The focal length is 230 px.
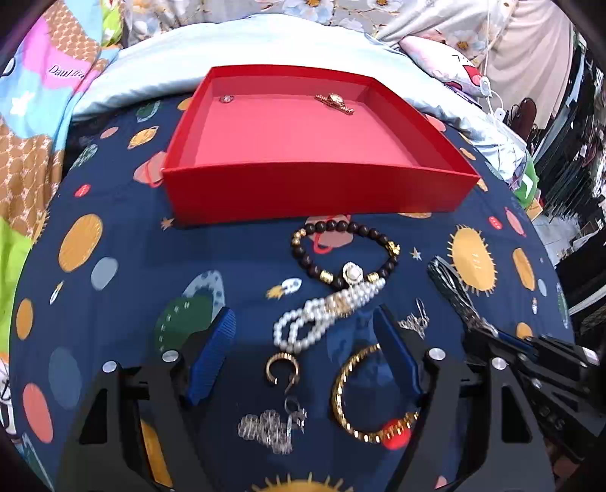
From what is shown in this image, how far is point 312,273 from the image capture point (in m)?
0.14

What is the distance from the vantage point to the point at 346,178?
0.13 m

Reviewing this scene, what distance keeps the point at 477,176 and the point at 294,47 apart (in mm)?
498

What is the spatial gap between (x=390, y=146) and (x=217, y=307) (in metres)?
0.25

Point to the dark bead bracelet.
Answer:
(341,250)

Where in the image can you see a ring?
(225, 99)

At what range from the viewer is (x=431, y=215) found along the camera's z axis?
18.6cm

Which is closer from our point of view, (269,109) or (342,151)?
(342,151)

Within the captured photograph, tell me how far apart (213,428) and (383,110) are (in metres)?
0.37

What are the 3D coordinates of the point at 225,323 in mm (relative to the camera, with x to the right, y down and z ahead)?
(-35, 35, 98)

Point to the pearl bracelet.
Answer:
(326,310)

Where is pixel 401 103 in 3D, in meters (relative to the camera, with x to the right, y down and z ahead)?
(0.124, -0.180, 0.236)

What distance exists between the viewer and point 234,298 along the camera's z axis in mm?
124

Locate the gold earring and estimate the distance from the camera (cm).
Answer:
(282, 369), 10.9 cm

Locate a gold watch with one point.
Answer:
(335, 102)

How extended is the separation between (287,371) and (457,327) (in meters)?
0.12

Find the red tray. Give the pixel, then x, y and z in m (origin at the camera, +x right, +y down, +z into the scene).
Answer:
(318,189), at (0.010, -0.034, 0.139)

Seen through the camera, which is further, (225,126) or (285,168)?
(225,126)

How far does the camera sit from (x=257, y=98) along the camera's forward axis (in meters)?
0.26

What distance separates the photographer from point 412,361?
69mm

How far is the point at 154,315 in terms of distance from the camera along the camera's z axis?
11.0 cm

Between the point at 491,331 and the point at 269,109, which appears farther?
the point at 269,109

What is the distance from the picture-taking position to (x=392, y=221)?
17.4 centimetres
